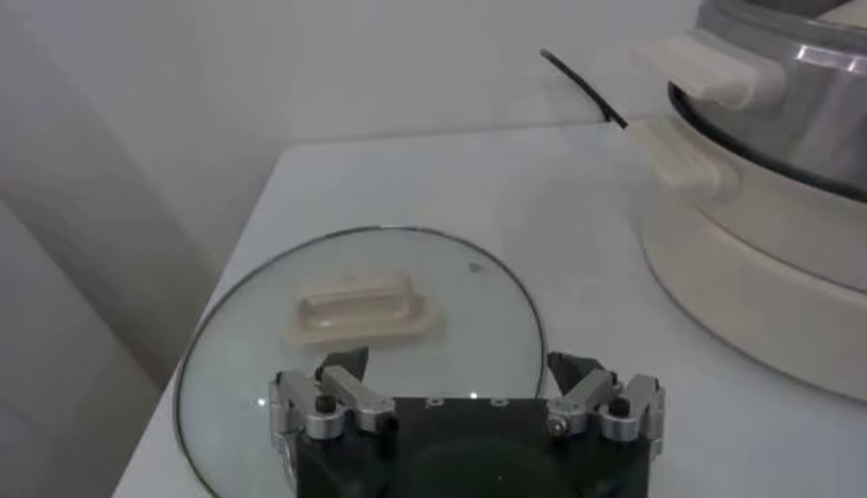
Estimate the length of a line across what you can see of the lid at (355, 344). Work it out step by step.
Real span ≈ 27.8 cm
Edges: (175, 418), (516, 280)
Apparent span = √((516 − 175)² + (418 − 280)²) = 368 px
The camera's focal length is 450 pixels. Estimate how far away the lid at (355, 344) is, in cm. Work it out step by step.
Distance = focal length × real span / apparent span = 450 × 27.8 / 368 = 34.0 cm
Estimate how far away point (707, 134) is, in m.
0.276
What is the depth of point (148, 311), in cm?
77.4
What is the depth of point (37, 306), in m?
0.528
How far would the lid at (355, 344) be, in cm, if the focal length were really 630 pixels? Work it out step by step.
Distance = focal length × real span / apparent span = 630 × 27.8 / 368 = 47.6 cm
